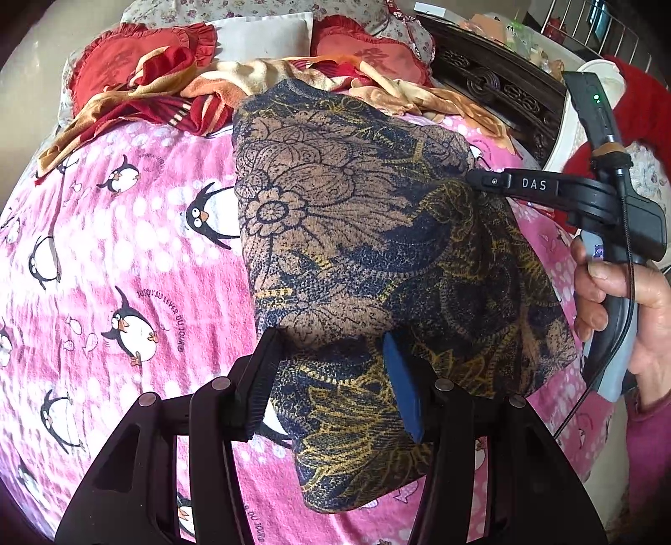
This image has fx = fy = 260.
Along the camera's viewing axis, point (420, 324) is 12 centimeters out.
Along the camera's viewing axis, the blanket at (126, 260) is 15 centimeters out.
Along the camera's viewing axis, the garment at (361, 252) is 12 centimeters out.
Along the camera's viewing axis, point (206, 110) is 20 centimeters out.
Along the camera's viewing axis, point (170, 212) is 16 centimeters out.
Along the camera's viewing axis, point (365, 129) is 16 centimeters out.
